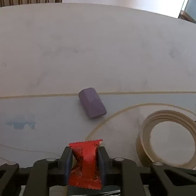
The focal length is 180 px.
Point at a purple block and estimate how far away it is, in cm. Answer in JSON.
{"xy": [92, 103], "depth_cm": 20.9}
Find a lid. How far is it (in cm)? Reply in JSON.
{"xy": [145, 138], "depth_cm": 15.7}
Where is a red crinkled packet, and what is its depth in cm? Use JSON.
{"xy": [85, 162], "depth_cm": 14.2}
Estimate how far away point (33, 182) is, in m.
0.076
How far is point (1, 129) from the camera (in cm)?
19.3
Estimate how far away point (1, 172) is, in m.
0.085
